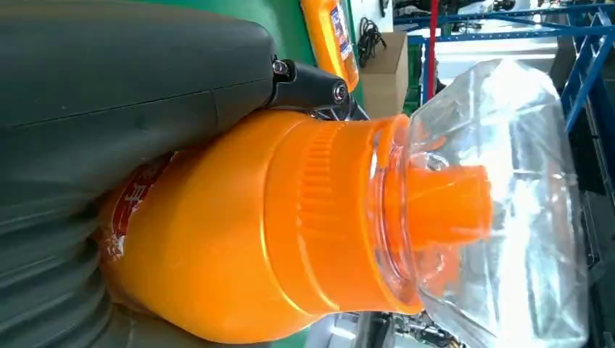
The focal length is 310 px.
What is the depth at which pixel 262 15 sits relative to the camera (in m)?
0.462

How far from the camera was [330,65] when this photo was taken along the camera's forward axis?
1.959 ft
